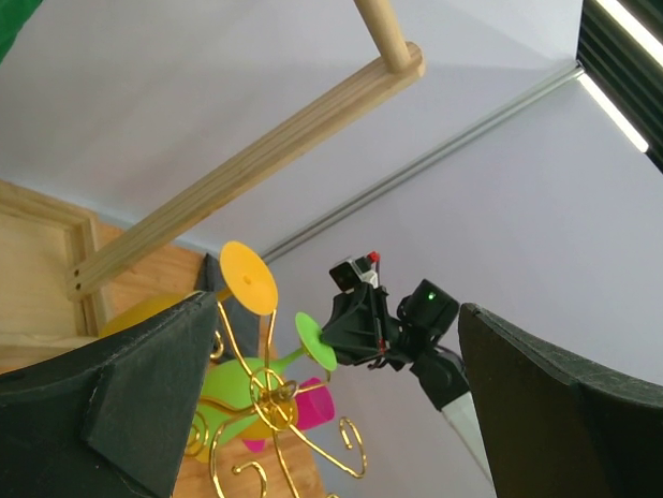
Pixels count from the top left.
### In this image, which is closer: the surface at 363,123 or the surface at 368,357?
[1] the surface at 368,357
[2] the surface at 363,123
1

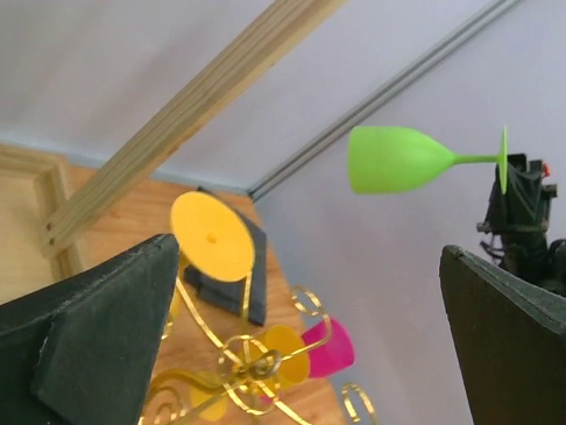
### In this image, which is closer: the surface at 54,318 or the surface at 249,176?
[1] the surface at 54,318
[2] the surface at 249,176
1

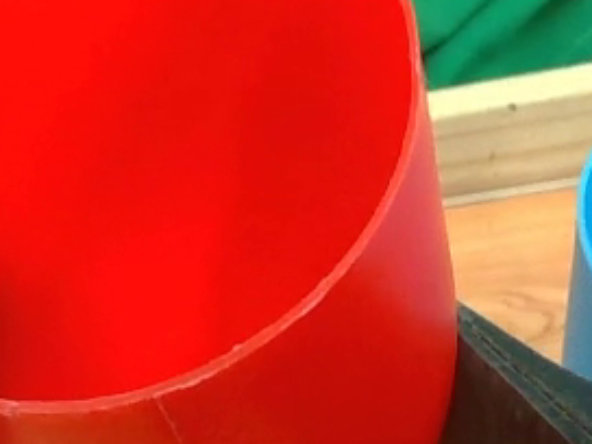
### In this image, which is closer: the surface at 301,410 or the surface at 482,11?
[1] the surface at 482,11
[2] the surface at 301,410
2

